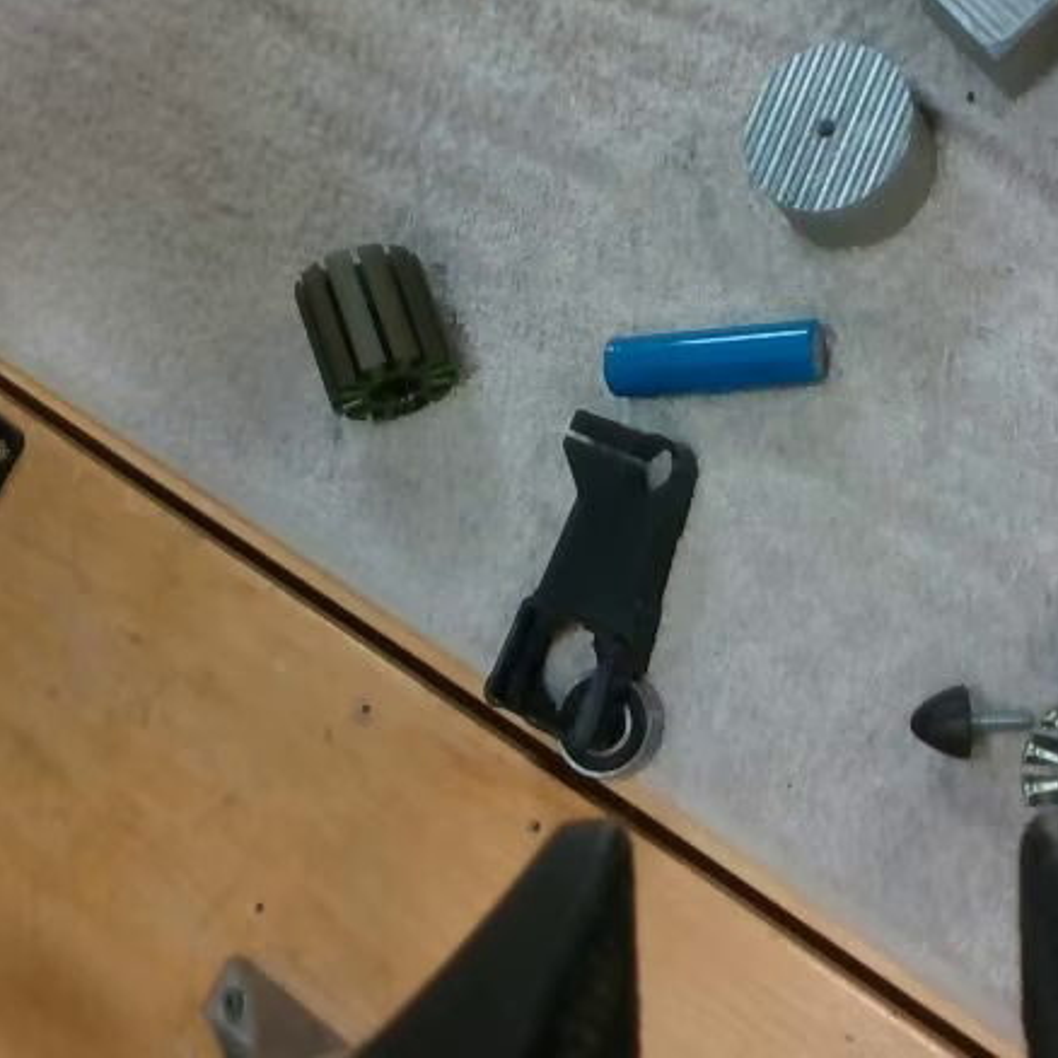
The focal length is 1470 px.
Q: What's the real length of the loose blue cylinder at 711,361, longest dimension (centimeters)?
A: 6.7 centimeters.
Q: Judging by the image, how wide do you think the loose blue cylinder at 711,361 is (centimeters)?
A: The loose blue cylinder at 711,361: about 1.8 centimeters.
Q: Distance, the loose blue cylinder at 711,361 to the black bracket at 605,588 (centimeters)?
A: Just about 7.2 centimeters.
